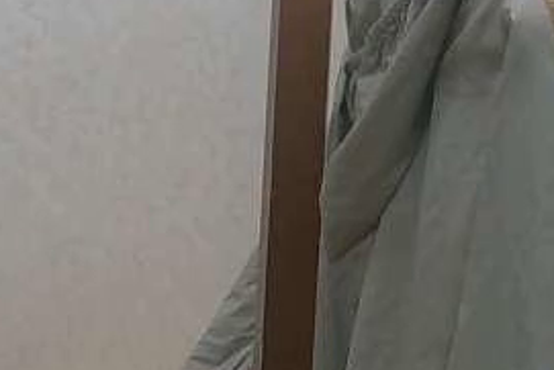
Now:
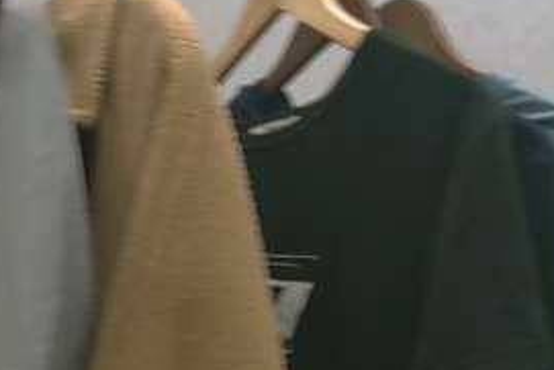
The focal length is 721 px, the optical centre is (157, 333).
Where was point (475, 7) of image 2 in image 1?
out of view
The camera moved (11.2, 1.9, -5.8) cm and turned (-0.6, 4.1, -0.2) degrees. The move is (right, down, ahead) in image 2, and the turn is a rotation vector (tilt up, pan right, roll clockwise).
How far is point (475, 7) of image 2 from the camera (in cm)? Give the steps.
Same point in image 1: out of view, so can't triangulate
Depth by eye: about 139.4 cm
